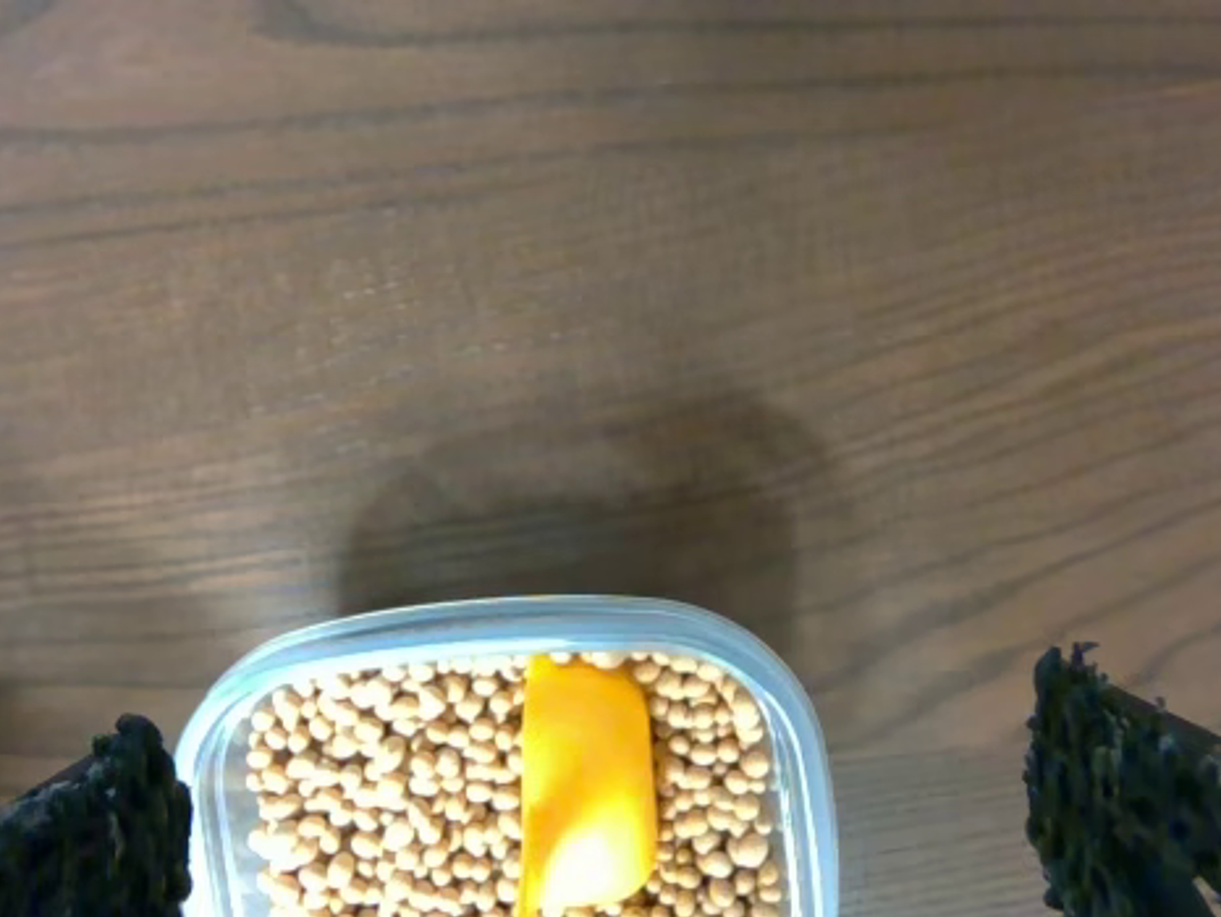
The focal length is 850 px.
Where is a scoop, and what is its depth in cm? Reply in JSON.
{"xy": [588, 789], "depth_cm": 20.6}
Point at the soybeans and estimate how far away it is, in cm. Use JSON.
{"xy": [375, 789], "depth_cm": 22.0}
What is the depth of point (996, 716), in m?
0.271
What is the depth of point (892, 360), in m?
0.265
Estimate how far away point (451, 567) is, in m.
0.278
